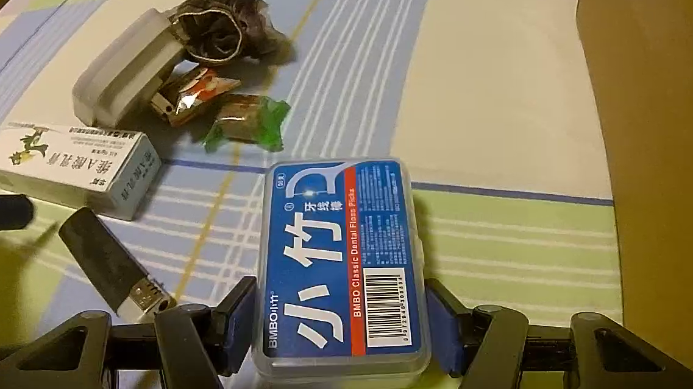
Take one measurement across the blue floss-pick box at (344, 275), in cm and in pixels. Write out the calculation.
Actual span ≈ 4.7 cm
Edges: (257, 279), (421, 272)
Span in pixels = √((421 − 257)² + (279 − 272)²) = 164 px
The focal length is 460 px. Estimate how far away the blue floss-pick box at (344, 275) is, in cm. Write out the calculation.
Distance = focal length × actual span / span in pixels = 460 × 4.7 / 164 = 13.2 cm
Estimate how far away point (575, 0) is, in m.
0.268
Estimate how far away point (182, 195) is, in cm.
21.4
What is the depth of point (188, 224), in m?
0.203
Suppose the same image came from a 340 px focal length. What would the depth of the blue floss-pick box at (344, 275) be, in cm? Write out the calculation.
Distance = focal length × actual span / span in pixels = 340 × 4.7 / 164 = 9.7 cm
